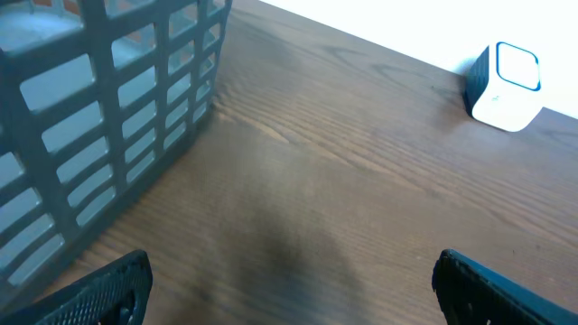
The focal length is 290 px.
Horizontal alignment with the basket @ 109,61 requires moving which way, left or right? Left
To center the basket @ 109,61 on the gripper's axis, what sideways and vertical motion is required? 7.4 cm left, then 5.7 cm up
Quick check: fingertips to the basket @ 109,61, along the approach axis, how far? ~5.4 cm
